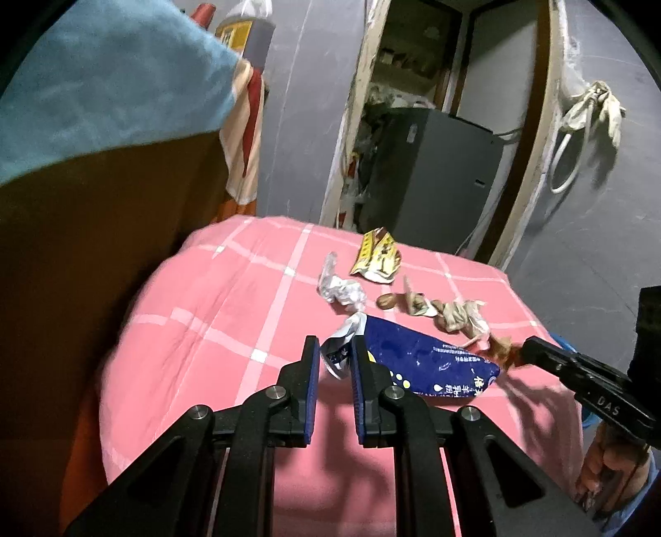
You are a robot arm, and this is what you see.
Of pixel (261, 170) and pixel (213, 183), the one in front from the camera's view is pixel (213, 183).
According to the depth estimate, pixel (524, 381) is 184 mm from the camera.
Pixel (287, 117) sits 549 mm from the camera.
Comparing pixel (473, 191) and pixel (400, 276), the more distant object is pixel (473, 191).
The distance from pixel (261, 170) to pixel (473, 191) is 1015 mm.
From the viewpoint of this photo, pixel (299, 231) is 324 mm away.
